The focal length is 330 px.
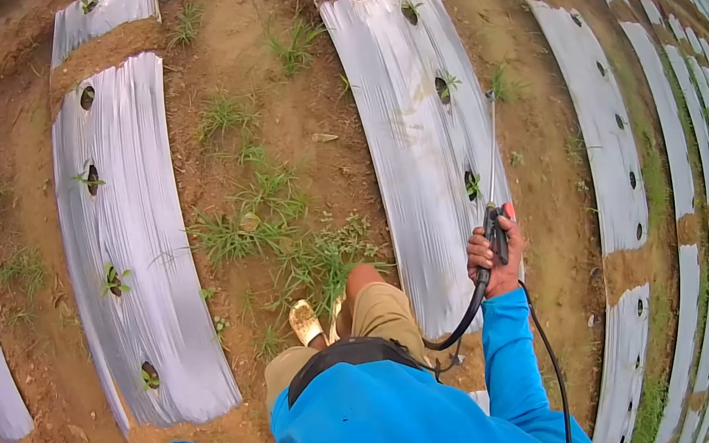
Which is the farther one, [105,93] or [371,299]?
[105,93]

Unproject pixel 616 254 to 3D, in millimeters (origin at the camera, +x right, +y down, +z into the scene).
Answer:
(1682, 123, 1635)

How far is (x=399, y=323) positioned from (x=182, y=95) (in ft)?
4.271

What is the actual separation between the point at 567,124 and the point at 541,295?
103.1cm

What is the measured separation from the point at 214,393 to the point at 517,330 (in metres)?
1.112

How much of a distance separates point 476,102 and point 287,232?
993mm

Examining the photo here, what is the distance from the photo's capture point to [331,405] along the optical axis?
15.19 inches

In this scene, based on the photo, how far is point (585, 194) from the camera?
1.683 meters

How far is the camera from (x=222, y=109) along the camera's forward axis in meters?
1.279

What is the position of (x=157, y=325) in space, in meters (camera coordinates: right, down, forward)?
(-0.716, 0.358, 1.016)

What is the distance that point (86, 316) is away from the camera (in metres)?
1.031

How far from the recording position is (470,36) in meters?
1.574

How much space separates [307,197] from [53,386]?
1668mm

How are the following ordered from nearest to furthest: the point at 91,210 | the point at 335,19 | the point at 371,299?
1. the point at 371,299
2. the point at 91,210
3. the point at 335,19

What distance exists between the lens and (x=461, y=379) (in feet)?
4.234

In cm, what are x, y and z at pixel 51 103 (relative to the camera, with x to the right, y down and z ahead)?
(-142.9, -67.1, 104.1)

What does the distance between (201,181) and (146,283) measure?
1.522ft

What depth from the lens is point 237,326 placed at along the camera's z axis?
1235mm

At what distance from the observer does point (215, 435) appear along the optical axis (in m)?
1.054

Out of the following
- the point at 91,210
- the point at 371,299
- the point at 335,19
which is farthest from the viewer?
the point at 335,19

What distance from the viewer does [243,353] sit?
3.978 feet

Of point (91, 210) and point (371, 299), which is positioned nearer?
point (371, 299)
